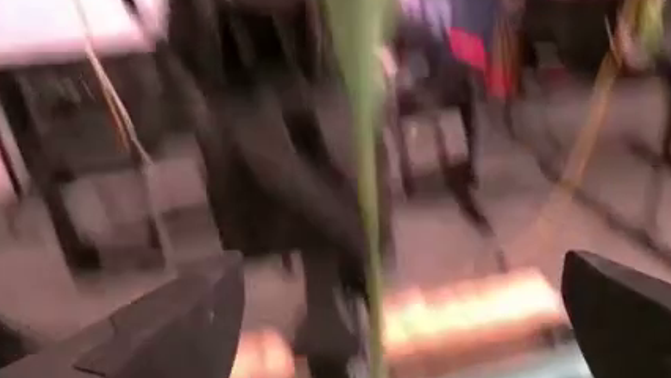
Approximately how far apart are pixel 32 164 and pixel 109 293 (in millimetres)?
1441

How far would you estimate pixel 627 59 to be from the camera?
7.850 ft

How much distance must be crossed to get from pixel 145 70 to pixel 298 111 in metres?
3.259

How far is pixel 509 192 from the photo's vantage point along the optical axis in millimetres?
2844

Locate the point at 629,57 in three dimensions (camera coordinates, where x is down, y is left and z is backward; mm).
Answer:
(-647, -1447, -2417)

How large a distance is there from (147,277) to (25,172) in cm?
150.8

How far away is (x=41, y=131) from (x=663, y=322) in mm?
3734

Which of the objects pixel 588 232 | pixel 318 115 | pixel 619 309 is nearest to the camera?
pixel 619 309

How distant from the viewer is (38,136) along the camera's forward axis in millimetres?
3298

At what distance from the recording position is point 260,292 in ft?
6.987

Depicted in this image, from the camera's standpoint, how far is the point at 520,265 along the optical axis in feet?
7.472

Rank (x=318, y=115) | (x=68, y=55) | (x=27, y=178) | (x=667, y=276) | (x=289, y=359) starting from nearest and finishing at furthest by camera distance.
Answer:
(x=318, y=115)
(x=289, y=359)
(x=667, y=276)
(x=68, y=55)
(x=27, y=178)

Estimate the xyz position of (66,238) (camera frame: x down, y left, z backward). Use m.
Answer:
(0.264, 1.425, -2.827)

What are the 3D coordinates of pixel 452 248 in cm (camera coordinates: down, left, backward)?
(28.2, -56.7, -243.1)

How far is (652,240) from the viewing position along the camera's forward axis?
7.699 feet

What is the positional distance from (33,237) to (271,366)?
2648mm

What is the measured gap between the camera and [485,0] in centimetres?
87.6

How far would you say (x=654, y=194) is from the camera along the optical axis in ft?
8.884

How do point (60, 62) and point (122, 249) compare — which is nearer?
point (122, 249)

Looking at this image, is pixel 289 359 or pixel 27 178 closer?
pixel 289 359

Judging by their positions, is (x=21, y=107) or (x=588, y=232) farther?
(x=21, y=107)

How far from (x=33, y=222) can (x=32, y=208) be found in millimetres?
185

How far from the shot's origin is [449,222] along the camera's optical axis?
2.627 m
